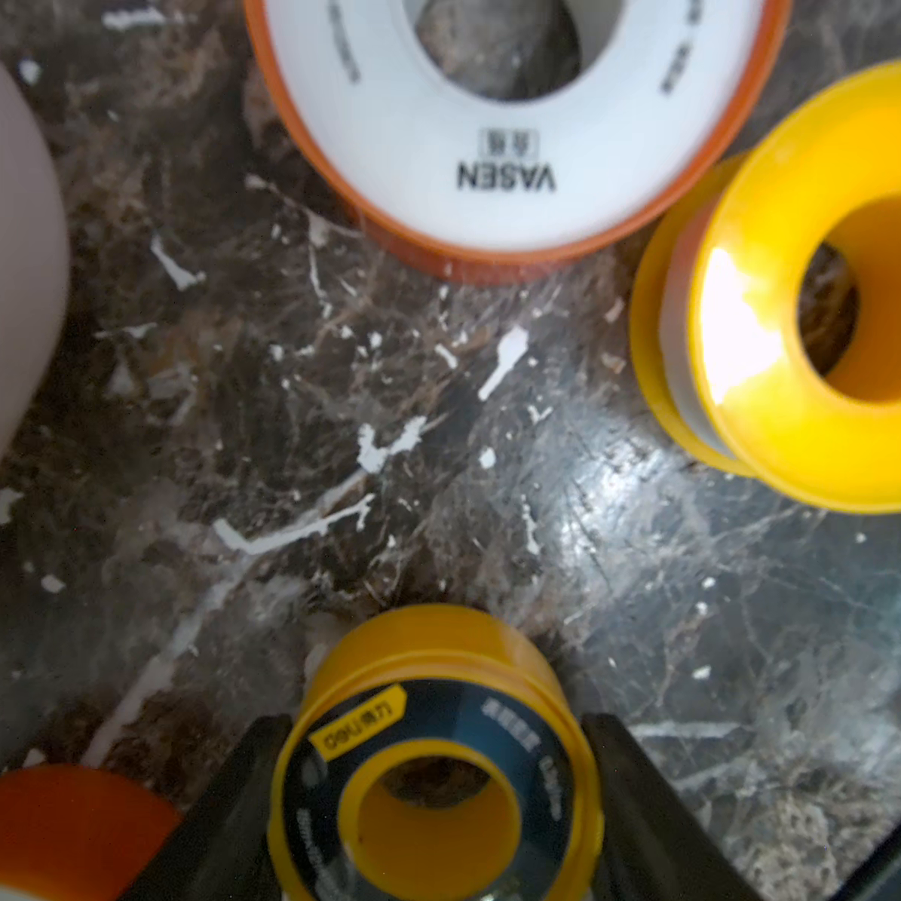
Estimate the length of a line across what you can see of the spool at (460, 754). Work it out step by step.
Actual size ≈ 4.9 cm
Endpoints: (281, 754), (592, 754)
Size in the image = 592 - 281 = 311 px
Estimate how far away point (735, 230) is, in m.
0.071
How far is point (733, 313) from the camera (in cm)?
7.3
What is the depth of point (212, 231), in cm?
9.4
